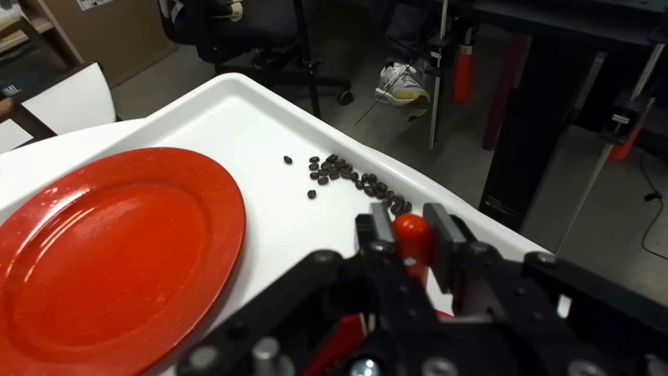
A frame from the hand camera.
How far away does pixel (x=648, y=152) sit from the point where this was shot? A rough figure will do. -> Its depth is about 53 in.
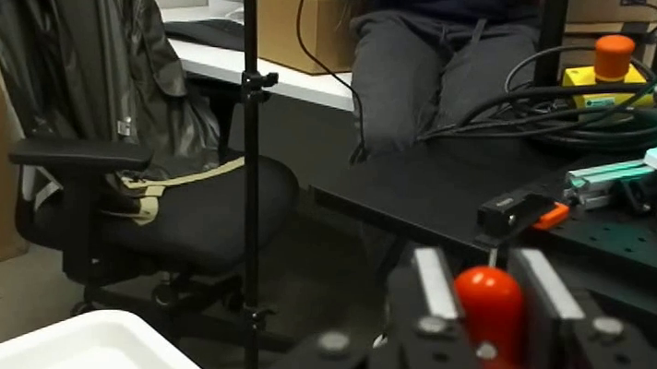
How far away does pixel (x=54, y=311) sit from the point where this was shot? A rough figure will do. -> Its depth is about 73 in.
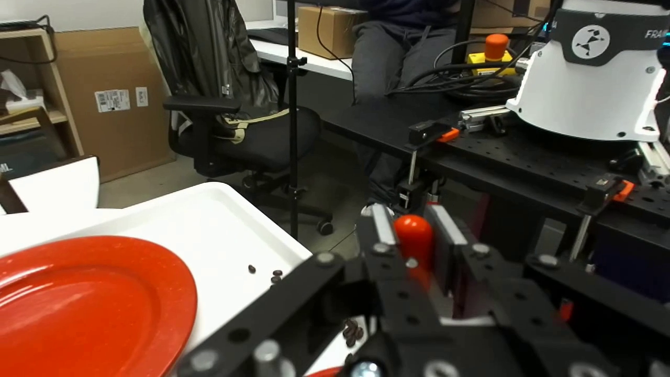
How far away does pixel (x=20, y=85) sit from the point where this was shot? A rough figure will do. -> Its depth is about 59 in.
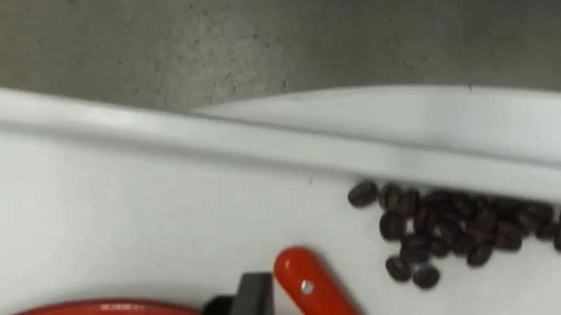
How far away does pixel (x=212, y=38) sit from the point where this was shot? A rough figure will do. -> Its depth is about 42 in.
